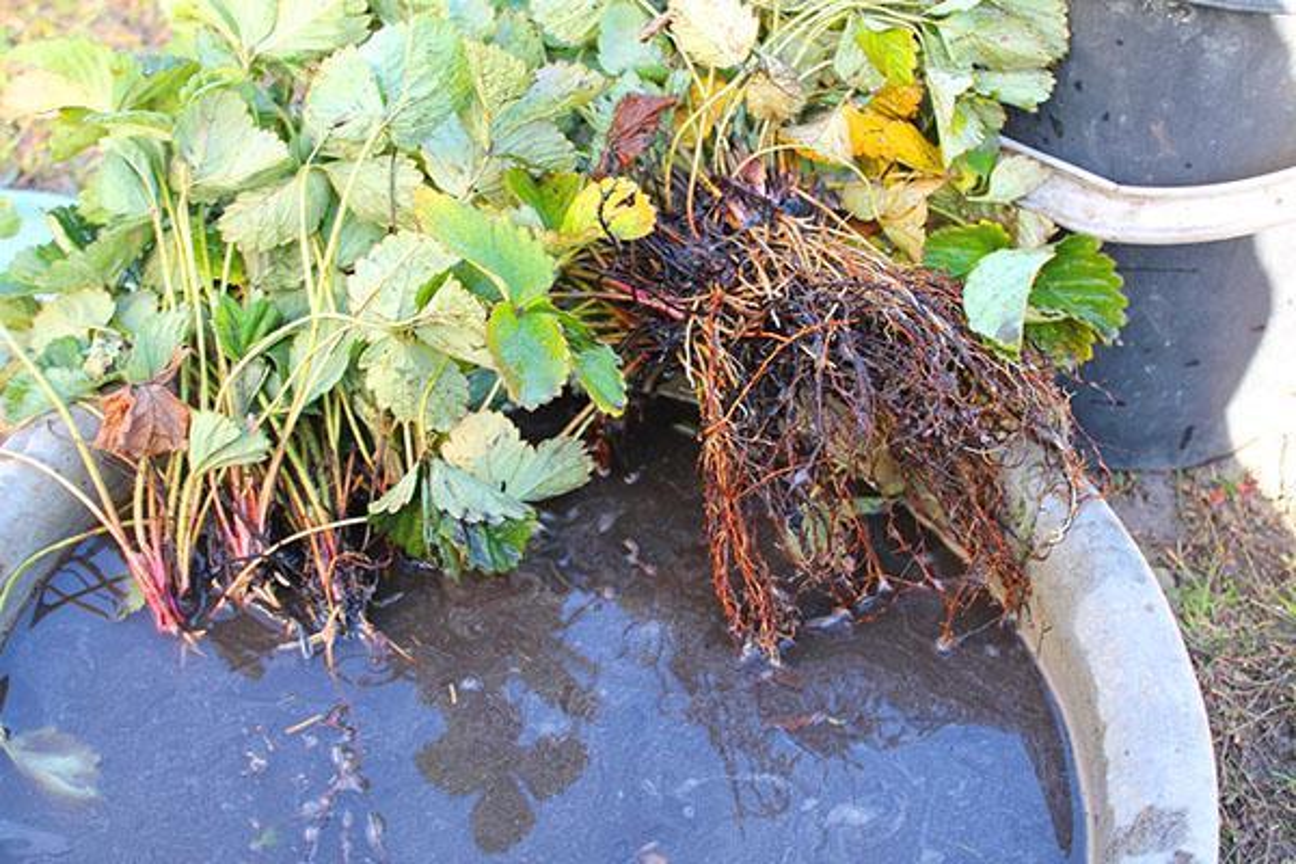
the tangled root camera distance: 0.77 metres
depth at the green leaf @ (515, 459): 0.80 metres
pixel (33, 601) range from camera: 0.81 metres
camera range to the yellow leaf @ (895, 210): 0.83 metres
